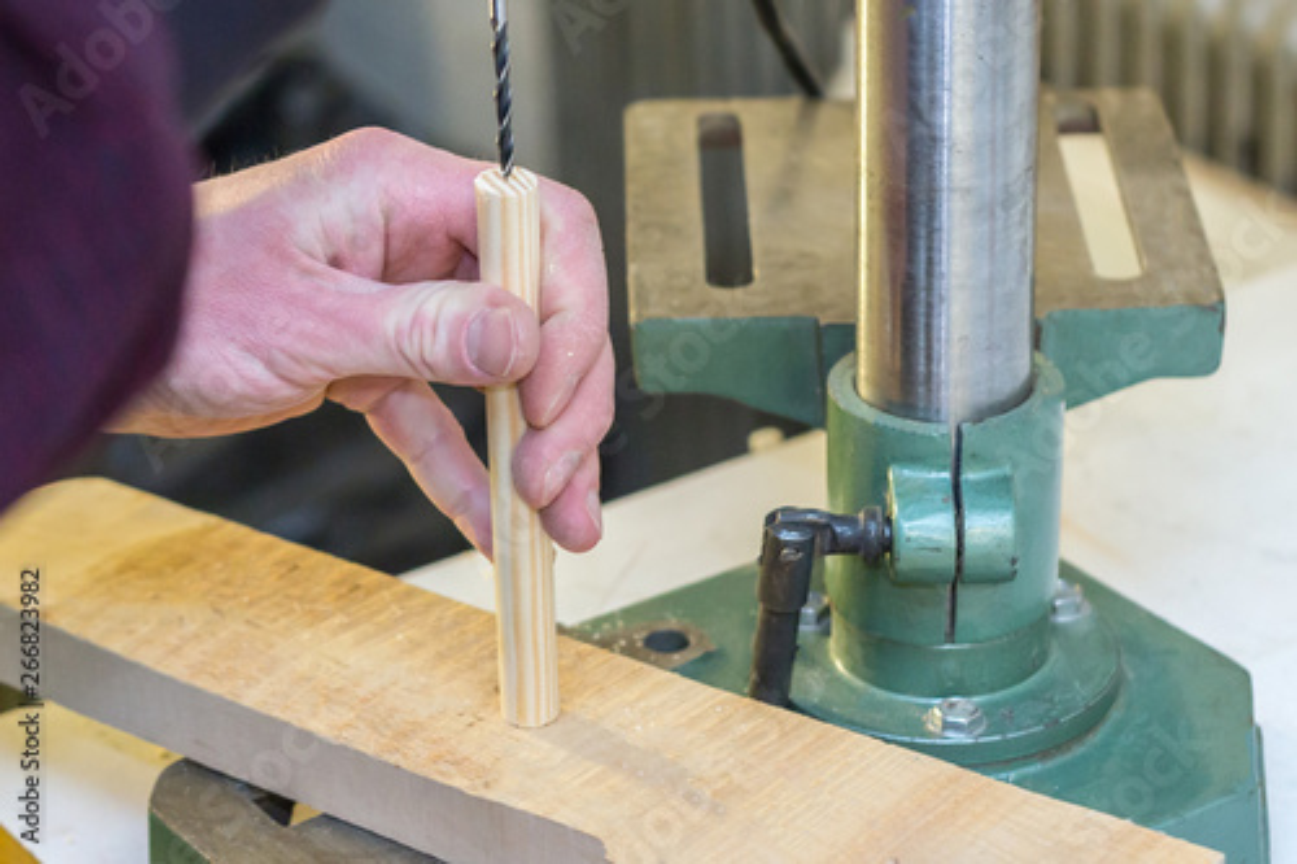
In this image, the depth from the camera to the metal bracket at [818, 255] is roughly one hundred two centimetres.
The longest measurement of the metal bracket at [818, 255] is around twenty-two centimetres.
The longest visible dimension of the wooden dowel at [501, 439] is seventeen centimetres.
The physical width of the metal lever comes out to two centimetres.
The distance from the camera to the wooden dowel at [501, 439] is eighty-one centimetres.
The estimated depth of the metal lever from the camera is eighty-six centimetres.
